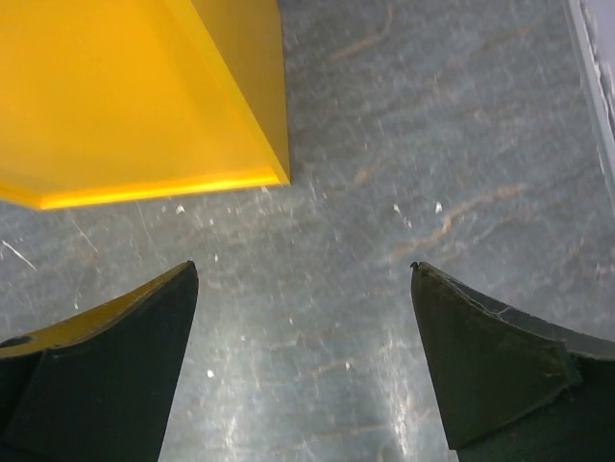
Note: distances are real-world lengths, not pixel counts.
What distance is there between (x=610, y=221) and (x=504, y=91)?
0.19 meters

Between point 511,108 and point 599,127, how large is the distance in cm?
9.7

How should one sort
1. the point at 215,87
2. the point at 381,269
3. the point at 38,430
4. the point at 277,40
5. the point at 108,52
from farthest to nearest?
the point at 277,40 → the point at 381,269 → the point at 215,87 → the point at 108,52 → the point at 38,430

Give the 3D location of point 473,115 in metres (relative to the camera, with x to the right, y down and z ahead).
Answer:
(0.200, -0.140, 0.450)

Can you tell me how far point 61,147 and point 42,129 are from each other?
0.122 ft

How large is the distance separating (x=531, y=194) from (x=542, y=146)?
0.197ft

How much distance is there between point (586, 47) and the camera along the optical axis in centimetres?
44.7

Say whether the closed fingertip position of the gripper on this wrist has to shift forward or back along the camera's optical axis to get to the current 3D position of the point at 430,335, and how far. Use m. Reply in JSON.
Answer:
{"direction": "back", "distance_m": 0.022}

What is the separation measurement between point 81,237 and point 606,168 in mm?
641

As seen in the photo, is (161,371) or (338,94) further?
(338,94)

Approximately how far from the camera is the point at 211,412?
422 millimetres

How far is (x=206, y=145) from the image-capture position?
1.201 feet

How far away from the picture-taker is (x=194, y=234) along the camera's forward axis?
18.39 inches

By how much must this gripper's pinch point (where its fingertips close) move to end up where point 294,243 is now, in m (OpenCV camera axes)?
(-0.013, -0.003, 0.298)

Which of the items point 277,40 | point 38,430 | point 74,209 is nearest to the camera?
point 38,430

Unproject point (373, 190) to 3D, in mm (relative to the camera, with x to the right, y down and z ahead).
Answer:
(79, -50, 448)

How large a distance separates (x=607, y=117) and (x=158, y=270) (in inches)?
22.06

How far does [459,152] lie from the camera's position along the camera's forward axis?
443mm

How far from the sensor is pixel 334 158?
0.46 metres

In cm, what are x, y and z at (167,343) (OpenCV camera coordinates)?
(-4.4, 3.5, 11.8)

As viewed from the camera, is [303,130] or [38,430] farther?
[303,130]

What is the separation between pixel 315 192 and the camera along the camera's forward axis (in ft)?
1.50

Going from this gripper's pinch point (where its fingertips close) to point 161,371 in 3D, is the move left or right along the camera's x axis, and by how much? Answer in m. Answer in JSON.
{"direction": "left", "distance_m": 0.043}

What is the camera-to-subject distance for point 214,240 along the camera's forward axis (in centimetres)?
46.2

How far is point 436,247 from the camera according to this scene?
42.5cm

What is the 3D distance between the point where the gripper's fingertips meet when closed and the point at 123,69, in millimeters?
196
